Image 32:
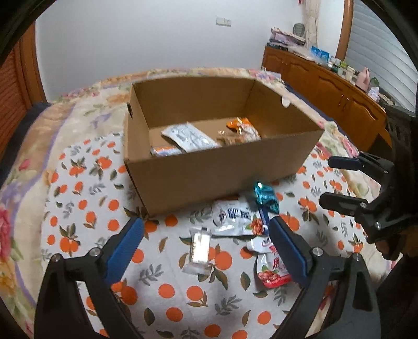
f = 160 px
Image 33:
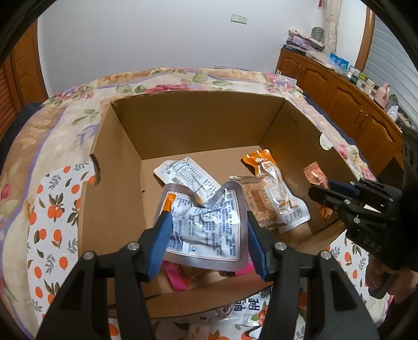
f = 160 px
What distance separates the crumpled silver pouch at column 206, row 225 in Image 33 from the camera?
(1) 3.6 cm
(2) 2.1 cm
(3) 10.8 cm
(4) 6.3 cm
3
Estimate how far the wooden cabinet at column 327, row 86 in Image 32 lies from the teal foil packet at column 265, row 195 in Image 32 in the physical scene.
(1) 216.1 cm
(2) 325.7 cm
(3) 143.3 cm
3
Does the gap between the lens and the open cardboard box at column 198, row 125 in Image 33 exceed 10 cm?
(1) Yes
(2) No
1
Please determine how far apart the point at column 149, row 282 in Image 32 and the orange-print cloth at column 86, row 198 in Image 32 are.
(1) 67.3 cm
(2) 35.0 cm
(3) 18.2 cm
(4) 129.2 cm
3
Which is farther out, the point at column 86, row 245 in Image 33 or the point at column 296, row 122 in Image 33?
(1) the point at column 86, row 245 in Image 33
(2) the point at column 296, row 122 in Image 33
2
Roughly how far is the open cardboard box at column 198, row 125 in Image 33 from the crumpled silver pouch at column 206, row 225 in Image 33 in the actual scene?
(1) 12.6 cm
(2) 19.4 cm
2
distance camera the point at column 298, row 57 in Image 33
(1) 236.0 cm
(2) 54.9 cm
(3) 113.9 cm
3
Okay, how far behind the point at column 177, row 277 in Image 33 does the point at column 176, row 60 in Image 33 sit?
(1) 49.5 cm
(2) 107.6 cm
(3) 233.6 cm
2
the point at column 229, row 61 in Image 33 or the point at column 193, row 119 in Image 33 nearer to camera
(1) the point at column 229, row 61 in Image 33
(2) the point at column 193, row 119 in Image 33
2
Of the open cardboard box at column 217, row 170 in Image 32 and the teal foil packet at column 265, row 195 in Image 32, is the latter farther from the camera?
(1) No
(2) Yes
2
